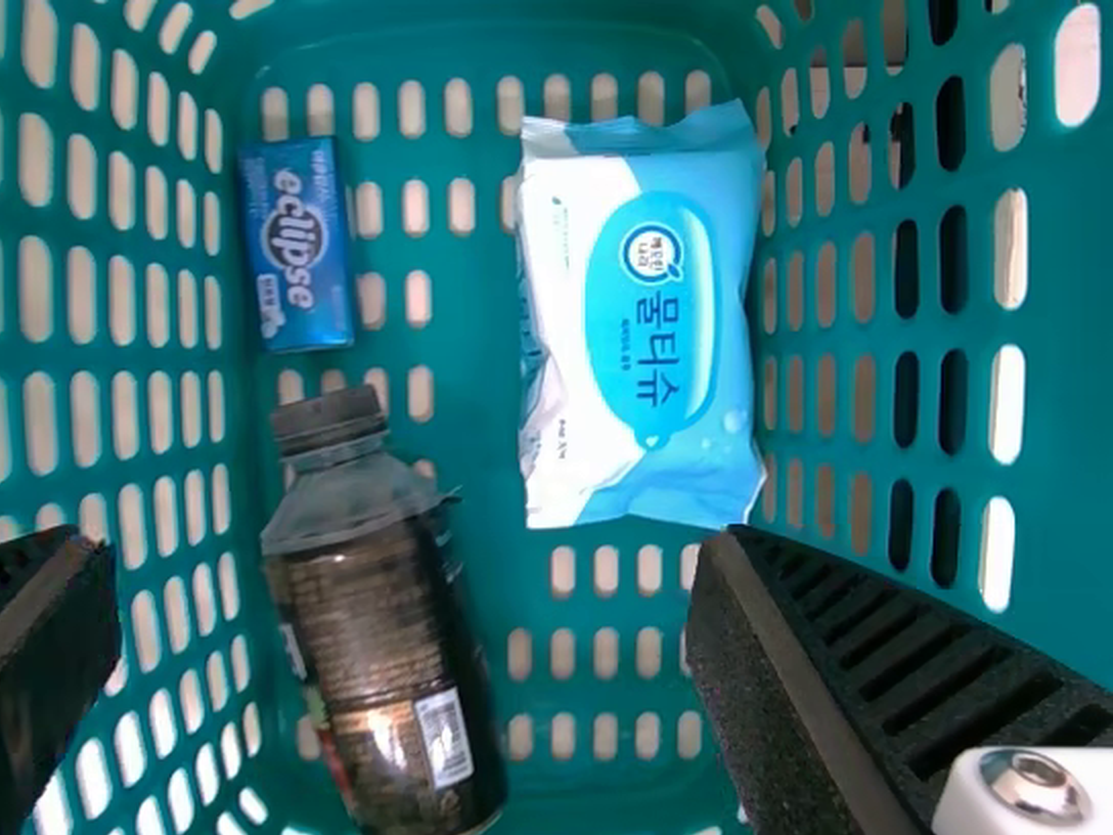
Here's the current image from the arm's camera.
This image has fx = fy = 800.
<question>Looking from the camera, on which side of the dark bottle at (387, 635) would you find the wet wipes pack, left or right?</question>
<answer>Right</answer>
<question>If this image loads line by line from the top down, which of the dark bottle at (387, 635) or the wet wipes pack appears on screen first?</question>
<answer>The wet wipes pack</answer>
<question>Imagine looking back at the camera from the far side of the scene. Would the wet wipes pack be on your right or left compared to the dark bottle at (387, 635)?</question>
<answer>Left</answer>
